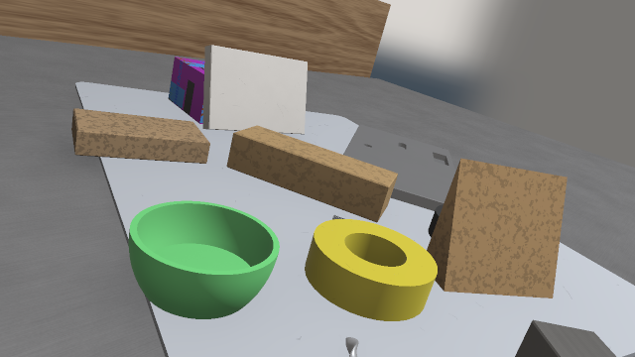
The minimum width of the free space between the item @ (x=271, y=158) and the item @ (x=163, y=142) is 14 millimeters.
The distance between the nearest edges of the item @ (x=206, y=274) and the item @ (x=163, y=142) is 113 millimeters.
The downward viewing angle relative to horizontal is 19 degrees.
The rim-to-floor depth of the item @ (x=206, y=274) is 19 millimeters.
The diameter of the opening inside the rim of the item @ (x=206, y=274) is 55 millimeters.
